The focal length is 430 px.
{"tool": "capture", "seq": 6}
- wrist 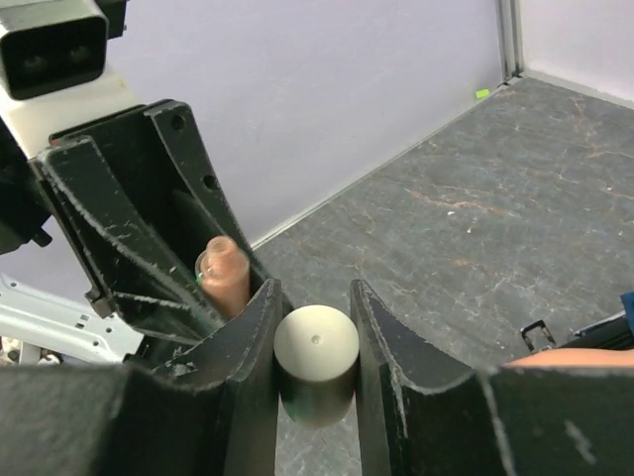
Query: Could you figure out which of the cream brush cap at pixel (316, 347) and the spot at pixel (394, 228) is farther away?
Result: The spot at pixel (394, 228).
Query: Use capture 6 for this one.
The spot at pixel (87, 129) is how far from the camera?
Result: 7.6 inches.
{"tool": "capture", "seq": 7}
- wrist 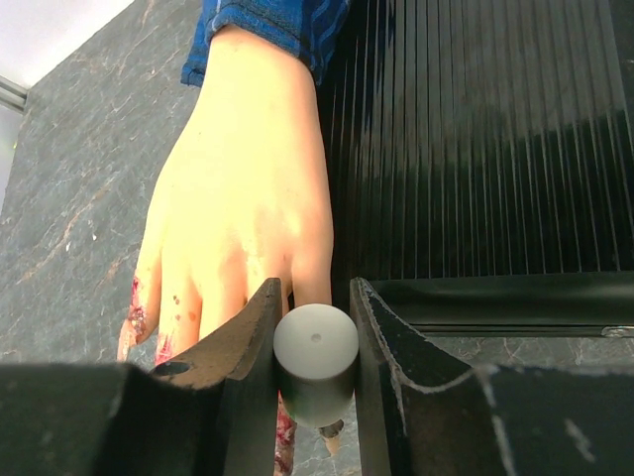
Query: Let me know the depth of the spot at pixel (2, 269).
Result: 20.5 inches.
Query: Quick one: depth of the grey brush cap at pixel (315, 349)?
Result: 4.2 inches.
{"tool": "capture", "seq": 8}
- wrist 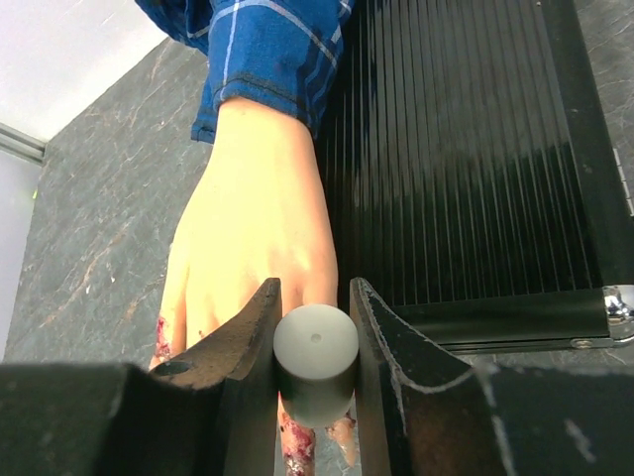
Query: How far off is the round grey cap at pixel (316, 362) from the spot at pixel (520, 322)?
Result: 3.5 inches.
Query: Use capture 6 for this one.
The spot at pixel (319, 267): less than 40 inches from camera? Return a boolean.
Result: True
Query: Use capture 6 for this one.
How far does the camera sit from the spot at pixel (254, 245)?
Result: 31.7 inches.
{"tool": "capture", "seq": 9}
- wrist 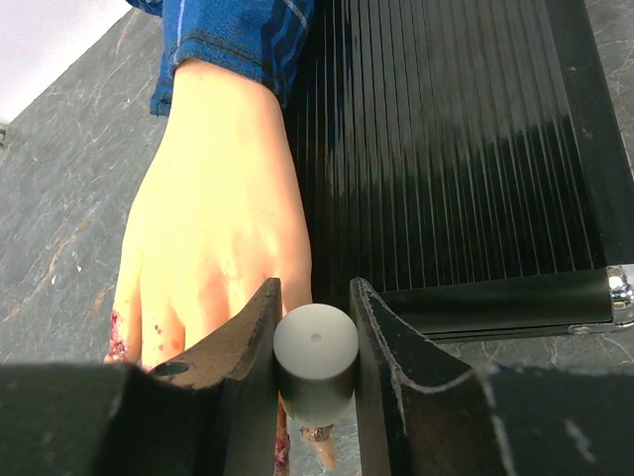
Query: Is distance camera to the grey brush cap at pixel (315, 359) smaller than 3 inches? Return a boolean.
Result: False
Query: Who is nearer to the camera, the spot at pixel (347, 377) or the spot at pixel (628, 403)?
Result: The spot at pixel (628, 403).
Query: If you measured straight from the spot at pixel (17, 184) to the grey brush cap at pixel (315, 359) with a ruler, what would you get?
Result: 24.6 inches.
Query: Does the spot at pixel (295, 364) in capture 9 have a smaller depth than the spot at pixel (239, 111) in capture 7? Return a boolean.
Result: True
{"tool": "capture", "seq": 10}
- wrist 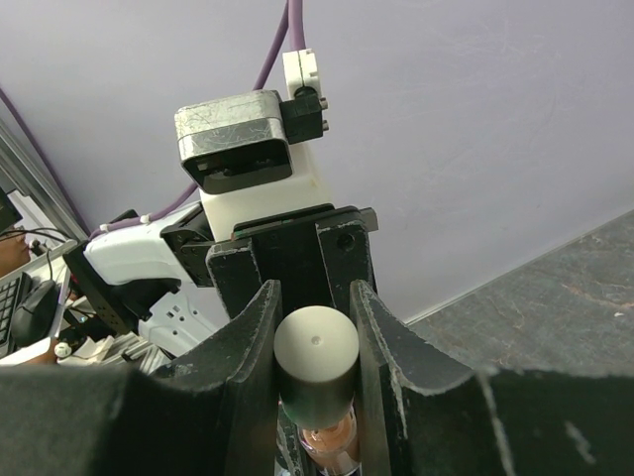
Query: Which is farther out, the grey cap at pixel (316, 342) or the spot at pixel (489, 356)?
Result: The spot at pixel (489, 356).
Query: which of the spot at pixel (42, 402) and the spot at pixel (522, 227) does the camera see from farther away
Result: The spot at pixel (522, 227).
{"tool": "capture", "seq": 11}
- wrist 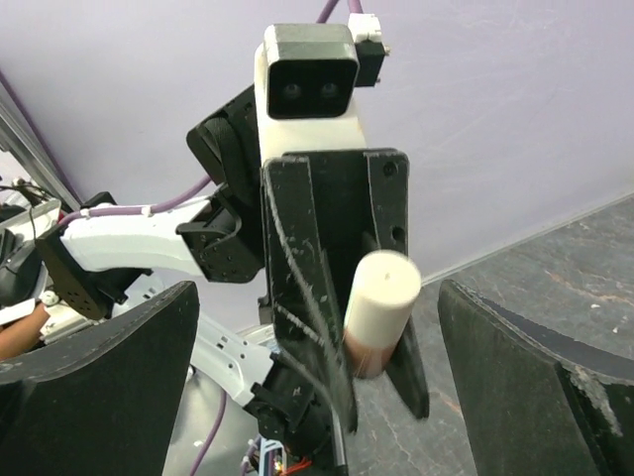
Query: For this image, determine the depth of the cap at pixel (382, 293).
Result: 5.6 inches.
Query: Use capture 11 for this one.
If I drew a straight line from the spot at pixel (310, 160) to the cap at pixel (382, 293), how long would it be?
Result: 3.7 inches.
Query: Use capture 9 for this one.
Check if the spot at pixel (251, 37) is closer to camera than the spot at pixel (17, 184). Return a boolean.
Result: True
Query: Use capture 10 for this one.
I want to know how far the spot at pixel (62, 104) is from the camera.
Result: 26.1 inches.
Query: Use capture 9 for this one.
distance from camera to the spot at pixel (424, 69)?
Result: 7.0 inches.
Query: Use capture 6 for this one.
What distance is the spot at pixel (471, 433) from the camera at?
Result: 1.5 inches.
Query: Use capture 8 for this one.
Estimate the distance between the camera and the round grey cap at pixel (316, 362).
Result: 4.1 inches.
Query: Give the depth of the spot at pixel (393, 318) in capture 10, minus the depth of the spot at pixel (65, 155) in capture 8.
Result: -21.0 inches.
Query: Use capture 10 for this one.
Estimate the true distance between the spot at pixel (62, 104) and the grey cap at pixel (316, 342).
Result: 28.1 inches.
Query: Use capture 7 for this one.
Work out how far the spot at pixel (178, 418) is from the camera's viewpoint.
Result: 1.8 inches.
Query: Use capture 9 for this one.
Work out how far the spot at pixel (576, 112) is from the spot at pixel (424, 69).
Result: 2.5 inches.
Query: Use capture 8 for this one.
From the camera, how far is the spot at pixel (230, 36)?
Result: 8.1 inches.
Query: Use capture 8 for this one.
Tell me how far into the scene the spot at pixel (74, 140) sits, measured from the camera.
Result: 25.2 inches.
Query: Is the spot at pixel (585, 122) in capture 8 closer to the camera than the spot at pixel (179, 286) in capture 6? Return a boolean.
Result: True
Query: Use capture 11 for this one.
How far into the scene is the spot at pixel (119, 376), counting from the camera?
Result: 3.6 inches.
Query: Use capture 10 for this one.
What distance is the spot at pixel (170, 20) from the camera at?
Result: 24.7 inches.
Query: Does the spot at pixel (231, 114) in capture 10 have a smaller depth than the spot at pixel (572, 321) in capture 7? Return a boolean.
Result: False
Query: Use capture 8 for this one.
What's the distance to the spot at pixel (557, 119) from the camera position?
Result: 6.6 inches.
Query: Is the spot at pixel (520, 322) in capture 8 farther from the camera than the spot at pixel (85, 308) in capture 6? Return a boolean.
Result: False
